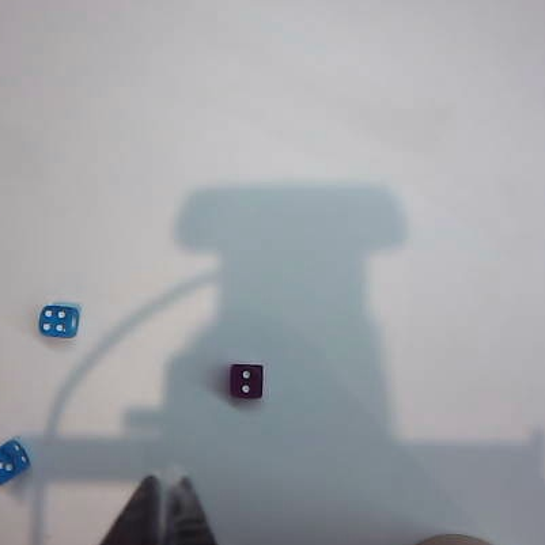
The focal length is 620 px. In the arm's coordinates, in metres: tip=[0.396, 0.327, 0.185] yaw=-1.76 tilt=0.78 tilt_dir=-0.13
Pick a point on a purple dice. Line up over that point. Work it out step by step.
Purple dice: pixel (246, 375)
Where the gripper would land: (227, 420)
Error right in the image ≈ 0.007 m
Error up in the image ≈ 0.016 m
Image right, in the arm's axes = (cos(yaw), sin(yaw)) = (cos(-1.76), sin(-1.76)) = (-0.188, -0.982)
Image up, in the arm's axes = (-sin(yaw), cos(yaw)) = (0.982, -0.188)
Move = error right × image right + error up × image up = 0.007 × (-0.188, -0.982) + 0.016 × (0.982, -0.188) = (0.014, -0.010) m
Goal = tip + move = (0.396, 0.327) + (0.014, -0.010) = (0.410, 0.317) m
Length of the move = √(0.014² + (-0.010)²) = 0.017 m
Lined up to begin with (within 0.02 m)? 0.017 < 0.02, so yes
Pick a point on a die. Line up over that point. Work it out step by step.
Die: pixel (4, 462)
Where the gripper would land: (227, 420)
Error right in the image ≈ -0.078 m
Error up in the image ≈ -0.015 m
Image right, in the arm's axes = (cos(yaw), sin(yaw)) = (cos(-1.76), sin(-1.76)) = (-0.188, -0.982)
Image up, in the arm's axes = (-sin(yaw), cos(yaw)) = (0.982, -0.188)
Move = error right × image right + error up × image up = -0.078 × (-0.188, -0.982) + (-0.015) × (0.982, -0.188) = (0.000, 0.079) m
Goal = tip + move = (0.396, 0.327) + (0.000, 0.079) = (0.396, 0.406) m
Length of the move = √(0.000² + 0.079²) = 0.079 m
Lined up to begin with (within 0.02 m)? 0.079 ≥ 0.02, so no
